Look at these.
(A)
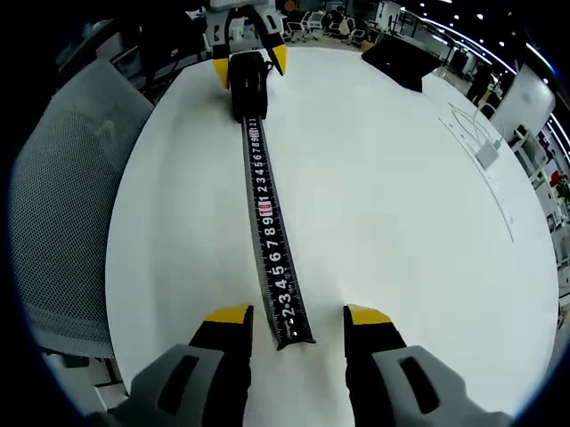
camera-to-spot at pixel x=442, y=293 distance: 13cm
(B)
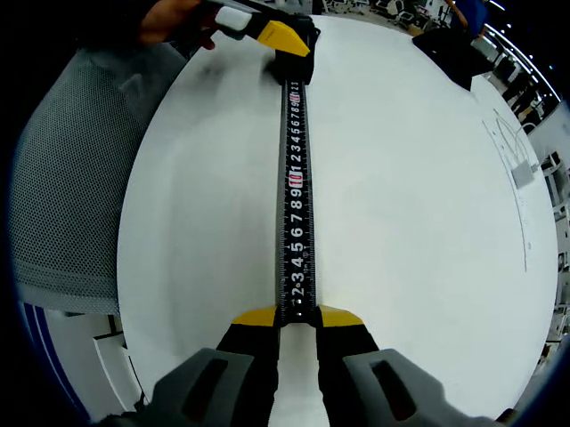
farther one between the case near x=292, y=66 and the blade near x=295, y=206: The case
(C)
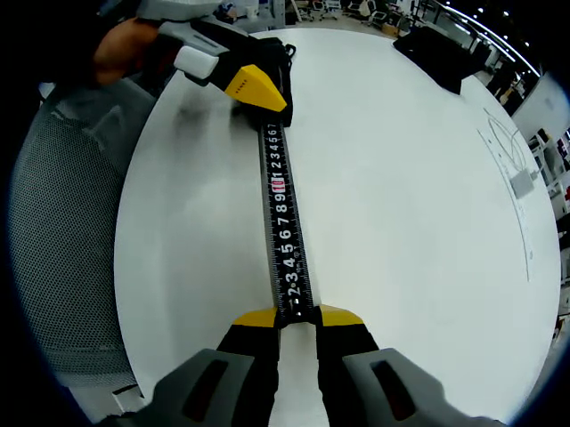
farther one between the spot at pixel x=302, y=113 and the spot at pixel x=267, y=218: The spot at pixel x=302, y=113
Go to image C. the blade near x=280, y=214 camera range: 13cm
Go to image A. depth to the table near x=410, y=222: 16cm
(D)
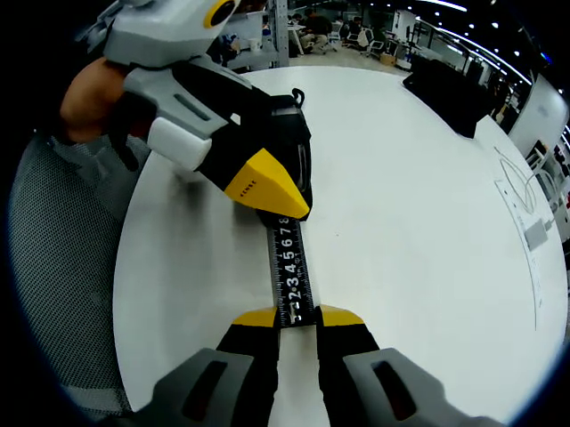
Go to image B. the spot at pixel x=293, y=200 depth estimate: 13cm
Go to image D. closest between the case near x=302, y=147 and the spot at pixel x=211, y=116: The spot at pixel x=211, y=116
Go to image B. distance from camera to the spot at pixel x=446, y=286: 12cm
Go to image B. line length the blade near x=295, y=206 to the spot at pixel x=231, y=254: 6cm
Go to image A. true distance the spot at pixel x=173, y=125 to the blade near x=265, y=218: 23cm
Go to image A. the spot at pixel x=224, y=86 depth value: 19cm
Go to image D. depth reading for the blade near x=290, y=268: 13cm
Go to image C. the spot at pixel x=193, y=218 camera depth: 15cm
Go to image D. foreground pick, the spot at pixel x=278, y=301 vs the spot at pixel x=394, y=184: The spot at pixel x=278, y=301
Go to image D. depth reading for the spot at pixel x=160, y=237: 16cm
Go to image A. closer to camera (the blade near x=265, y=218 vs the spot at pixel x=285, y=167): The blade near x=265, y=218
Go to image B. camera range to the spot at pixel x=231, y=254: 14cm
